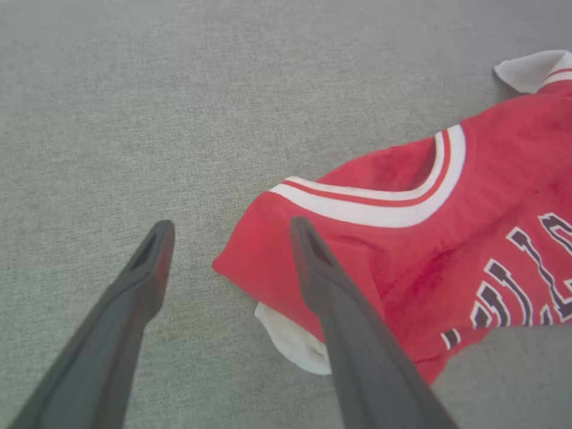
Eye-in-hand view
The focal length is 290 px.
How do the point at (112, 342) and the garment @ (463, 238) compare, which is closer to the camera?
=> the point at (112, 342)
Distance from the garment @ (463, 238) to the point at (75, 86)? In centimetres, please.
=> around 29.1 centimetres
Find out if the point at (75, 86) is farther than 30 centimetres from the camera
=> no
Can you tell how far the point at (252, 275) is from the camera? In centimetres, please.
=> around 15.2 centimetres
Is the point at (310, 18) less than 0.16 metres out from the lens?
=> no
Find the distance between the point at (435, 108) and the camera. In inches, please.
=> around 9.8 inches
